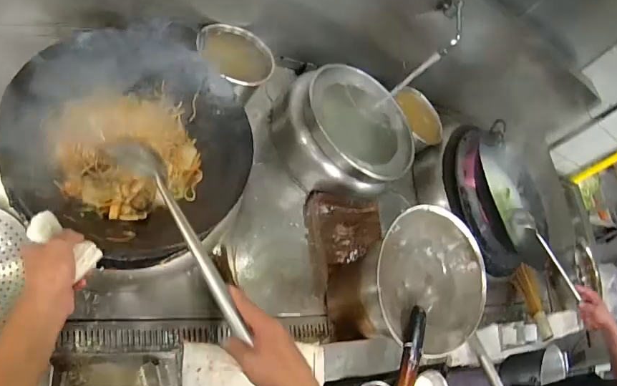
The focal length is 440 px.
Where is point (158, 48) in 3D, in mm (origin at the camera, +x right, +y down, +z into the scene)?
(-276, -297, 814)

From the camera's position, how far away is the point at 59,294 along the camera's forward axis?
0.458m

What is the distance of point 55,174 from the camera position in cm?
66.1

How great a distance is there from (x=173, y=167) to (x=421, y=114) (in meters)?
0.864

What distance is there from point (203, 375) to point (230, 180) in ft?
1.179

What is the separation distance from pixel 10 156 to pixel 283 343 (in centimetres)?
52.6

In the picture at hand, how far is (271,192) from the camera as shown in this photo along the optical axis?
3.564 feet

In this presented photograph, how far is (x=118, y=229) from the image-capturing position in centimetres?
67.8

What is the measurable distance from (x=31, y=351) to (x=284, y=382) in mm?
299

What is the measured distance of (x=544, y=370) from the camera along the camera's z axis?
178.4cm

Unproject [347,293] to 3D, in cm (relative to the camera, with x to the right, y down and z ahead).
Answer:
(9.9, 23.6, 105.6)

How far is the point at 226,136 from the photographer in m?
0.833

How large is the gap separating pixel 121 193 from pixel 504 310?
1.474m

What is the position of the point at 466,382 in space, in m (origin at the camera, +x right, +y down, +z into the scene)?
(0.906, 0.924, 2.104)

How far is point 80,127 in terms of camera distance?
28.43 inches

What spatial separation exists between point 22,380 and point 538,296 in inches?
67.93

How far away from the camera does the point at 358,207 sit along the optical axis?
1.167m

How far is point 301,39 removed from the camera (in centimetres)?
129.8
